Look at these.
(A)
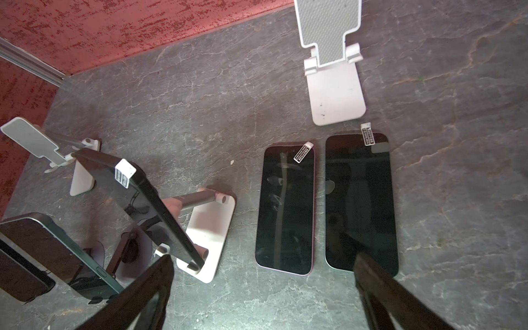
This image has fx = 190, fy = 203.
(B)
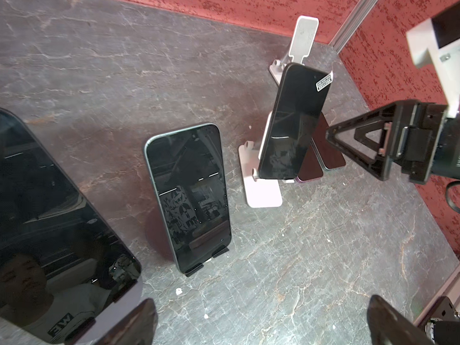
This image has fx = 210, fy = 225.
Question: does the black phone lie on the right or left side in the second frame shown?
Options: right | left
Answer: right

